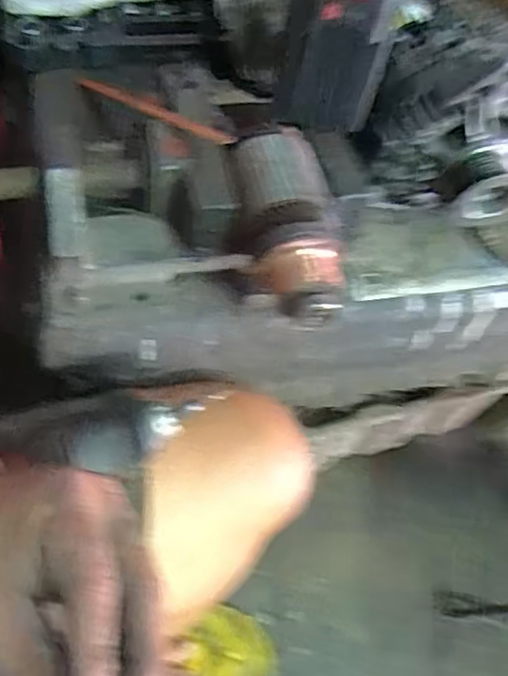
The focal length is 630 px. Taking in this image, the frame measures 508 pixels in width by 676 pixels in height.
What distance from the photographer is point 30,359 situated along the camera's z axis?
0.97m

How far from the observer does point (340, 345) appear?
0.57 meters

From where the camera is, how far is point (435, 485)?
107.5cm

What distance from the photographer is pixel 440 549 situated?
1.04 m

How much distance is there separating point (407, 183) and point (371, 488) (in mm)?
624

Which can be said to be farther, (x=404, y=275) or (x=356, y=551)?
(x=356, y=551)

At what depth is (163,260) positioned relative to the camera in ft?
1.61

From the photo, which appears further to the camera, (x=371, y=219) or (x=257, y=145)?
(x=371, y=219)

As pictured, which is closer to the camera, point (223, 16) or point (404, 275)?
point (404, 275)

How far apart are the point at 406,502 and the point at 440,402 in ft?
0.86

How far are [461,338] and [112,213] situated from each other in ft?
1.10

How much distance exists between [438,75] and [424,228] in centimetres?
14.9

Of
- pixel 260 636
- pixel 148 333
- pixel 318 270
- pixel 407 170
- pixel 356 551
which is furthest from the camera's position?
pixel 356 551

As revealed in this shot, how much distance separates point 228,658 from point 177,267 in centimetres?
59.6

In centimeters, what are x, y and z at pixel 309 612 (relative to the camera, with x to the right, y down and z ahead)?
(7.2, 37.1, 96.2)

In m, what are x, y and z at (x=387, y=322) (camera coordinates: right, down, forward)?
(0.115, -0.016, 0.571)

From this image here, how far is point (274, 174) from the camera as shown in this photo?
1.522ft

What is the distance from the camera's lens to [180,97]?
0.66m

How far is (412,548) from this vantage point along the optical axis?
103.6cm

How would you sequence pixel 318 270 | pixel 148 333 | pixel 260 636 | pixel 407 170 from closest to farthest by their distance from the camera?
pixel 318 270, pixel 148 333, pixel 407 170, pixel 260 636

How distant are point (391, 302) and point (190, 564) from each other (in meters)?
0.27

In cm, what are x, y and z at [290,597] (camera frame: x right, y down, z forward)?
(4.6, 35.4, 96.5)

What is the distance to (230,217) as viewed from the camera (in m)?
0.46
